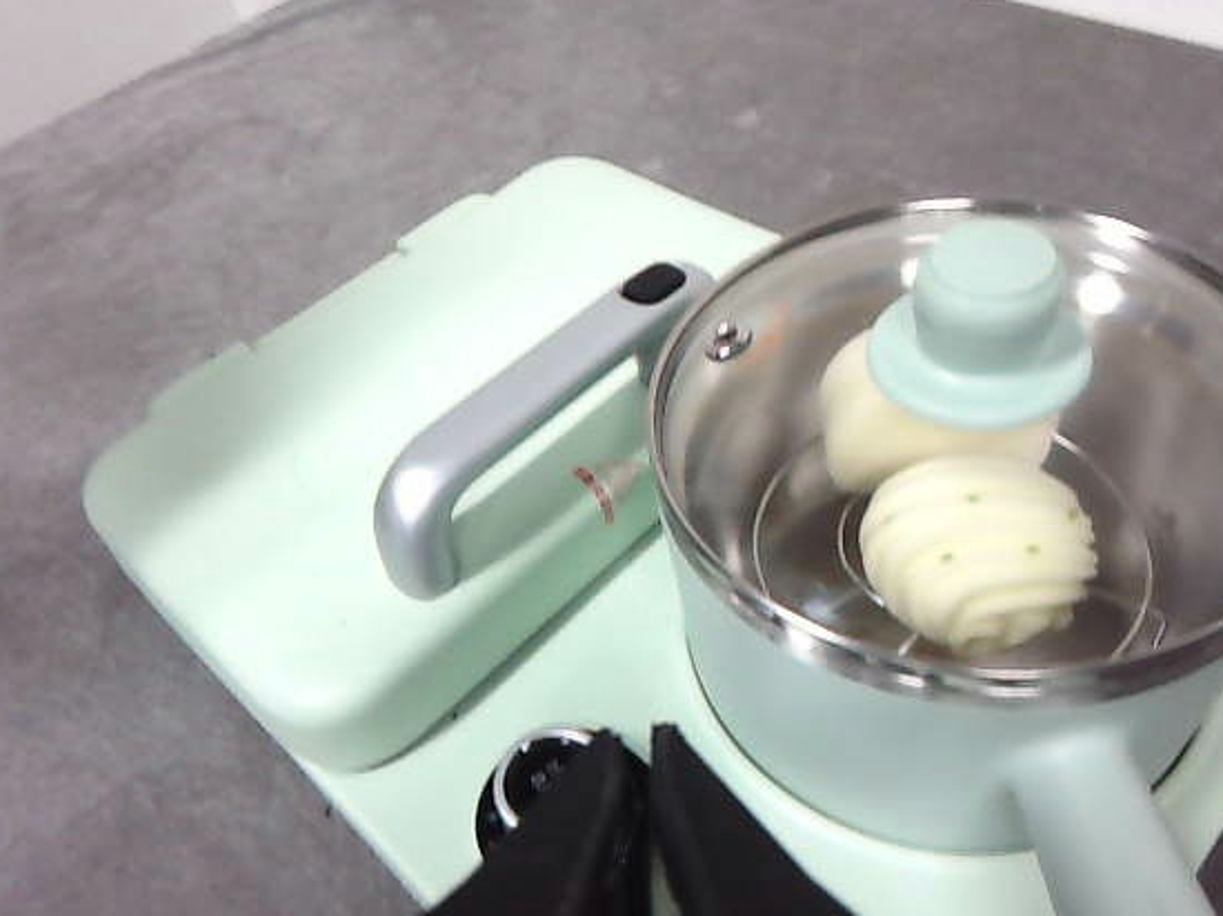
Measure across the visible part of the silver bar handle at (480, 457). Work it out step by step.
Physical span ≈ 12.4 cm
Opposite edges: (388, 565), (644, 267)
Apparent span = sqrt((644 - 388)^2 + (565 - 267)^2) = 393 px
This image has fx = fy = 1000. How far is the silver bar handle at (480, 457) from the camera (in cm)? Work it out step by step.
Depth = focal length * physical span / apparent span = 1000 * 12.4 / 393 = 31.6 cm
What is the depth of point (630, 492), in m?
0.323
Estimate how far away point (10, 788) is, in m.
0.374
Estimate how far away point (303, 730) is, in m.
0.285
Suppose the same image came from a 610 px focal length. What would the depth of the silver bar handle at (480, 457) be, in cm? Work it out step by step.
Depth = focal length * physical span / apparent span = 610 * 12.4 / 393 = 19.2 cm
